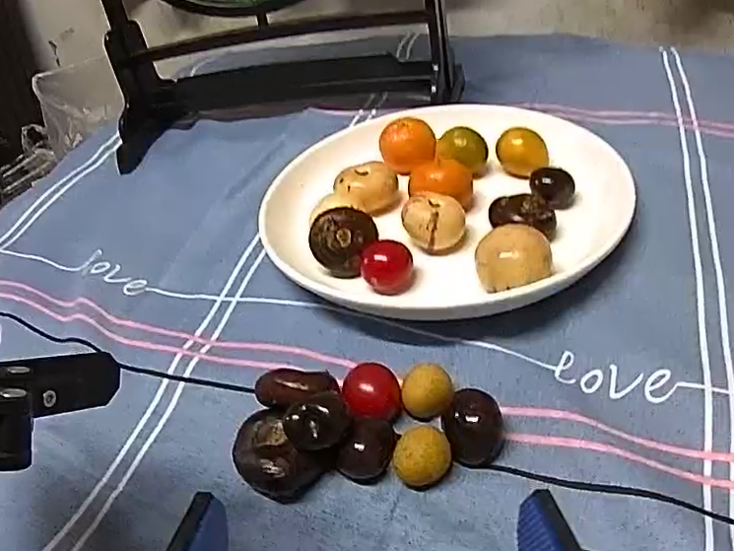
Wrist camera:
In a mirror-image copy of this picture, where would the dark purple fruit at [272, 464] be relative to the smaller glossy dark fruit at [474, 424]: right or left?
right
If the aim is to nudge the smaller glossy dark fruit at [474, 424] so it ends up further from the dark purple fruit at [272, 464], should the gripper contact the smaller glossy dark fruit at [474, 424] on its left or right side from the camera's perspective?
left
